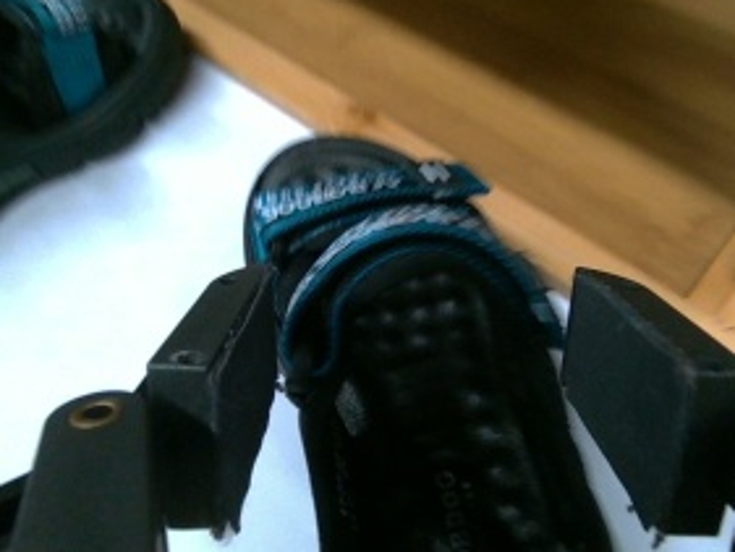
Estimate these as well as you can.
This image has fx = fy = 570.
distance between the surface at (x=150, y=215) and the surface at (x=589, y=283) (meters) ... 0.193
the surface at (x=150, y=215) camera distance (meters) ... 0.235
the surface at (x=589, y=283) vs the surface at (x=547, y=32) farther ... surface at (x=547, y=32)
